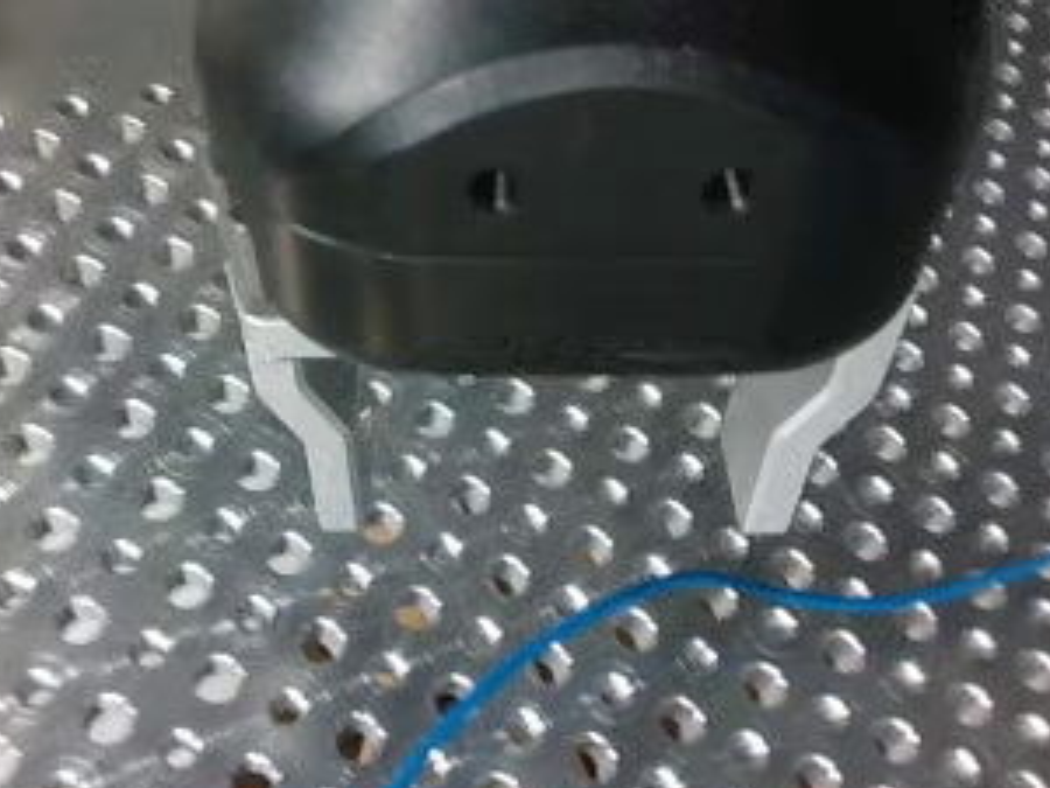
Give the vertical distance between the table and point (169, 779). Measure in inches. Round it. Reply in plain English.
Relative to the table, the height of point (169, 779) is 0 in.

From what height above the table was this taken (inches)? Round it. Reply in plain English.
The lens's height over the table is 8 in.

